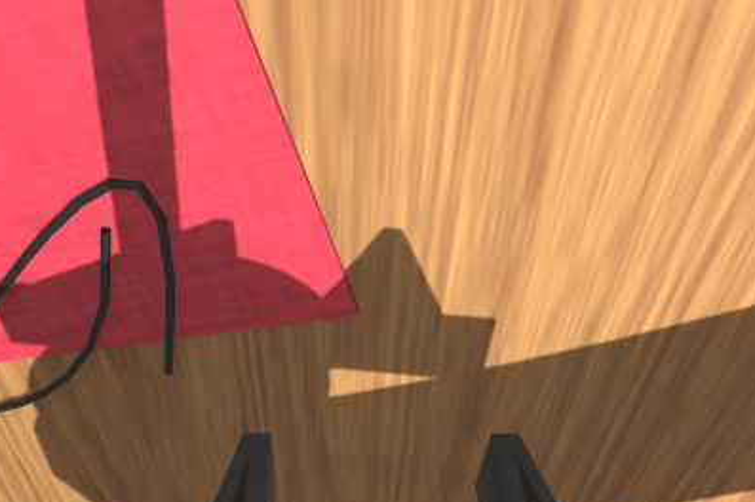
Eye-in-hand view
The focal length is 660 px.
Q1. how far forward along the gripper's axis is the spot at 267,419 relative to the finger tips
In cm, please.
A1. Looks like 8.6cm.

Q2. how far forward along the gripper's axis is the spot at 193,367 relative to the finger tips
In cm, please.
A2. Looks like 9.1cm.

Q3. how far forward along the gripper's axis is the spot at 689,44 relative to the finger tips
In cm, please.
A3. Looks like 7.8cm.

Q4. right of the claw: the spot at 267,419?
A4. No

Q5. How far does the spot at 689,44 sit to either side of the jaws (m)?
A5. Just about 0.071m right.

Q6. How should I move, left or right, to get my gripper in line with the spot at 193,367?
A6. Easy: left.

